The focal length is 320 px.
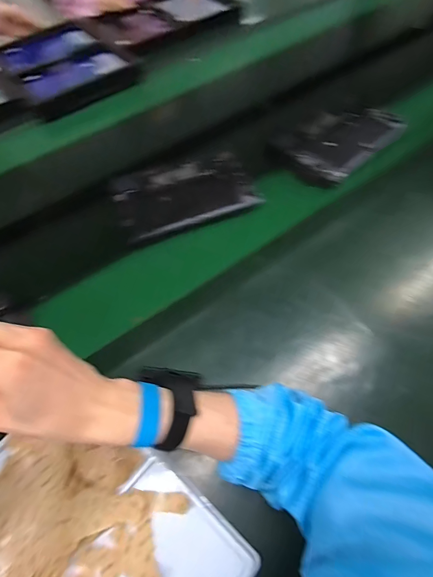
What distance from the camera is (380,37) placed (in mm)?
1060

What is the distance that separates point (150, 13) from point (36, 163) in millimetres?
719

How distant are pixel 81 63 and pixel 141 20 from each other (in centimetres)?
35.2

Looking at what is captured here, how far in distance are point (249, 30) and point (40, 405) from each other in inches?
47.83

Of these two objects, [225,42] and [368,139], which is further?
[225,42]

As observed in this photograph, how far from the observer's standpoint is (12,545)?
0.356 metres

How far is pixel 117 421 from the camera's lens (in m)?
0.265

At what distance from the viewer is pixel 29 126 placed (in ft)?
2.712

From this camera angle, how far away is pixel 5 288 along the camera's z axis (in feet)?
1.762

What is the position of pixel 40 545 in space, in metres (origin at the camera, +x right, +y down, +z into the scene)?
(-0.196, 0.286, 0.356)

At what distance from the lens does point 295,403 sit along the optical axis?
324mm

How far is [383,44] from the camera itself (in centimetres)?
106.6

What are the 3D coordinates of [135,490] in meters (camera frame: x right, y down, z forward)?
(-0.098, 0.243, 0.385)

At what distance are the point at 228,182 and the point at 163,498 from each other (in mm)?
521

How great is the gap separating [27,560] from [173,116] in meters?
1.108

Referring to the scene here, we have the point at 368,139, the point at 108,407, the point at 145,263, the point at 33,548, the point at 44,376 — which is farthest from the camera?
the point at 368,139

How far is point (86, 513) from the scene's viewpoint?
35.5cm

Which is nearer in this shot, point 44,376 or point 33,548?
point 44,376

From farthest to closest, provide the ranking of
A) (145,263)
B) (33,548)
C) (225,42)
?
(225,42) > (145,263) > (33,548)

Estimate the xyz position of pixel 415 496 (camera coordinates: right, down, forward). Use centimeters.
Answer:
(16.0, 16.7, 25.7)

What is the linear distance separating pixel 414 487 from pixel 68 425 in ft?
0.930

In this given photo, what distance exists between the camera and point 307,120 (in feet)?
2.434
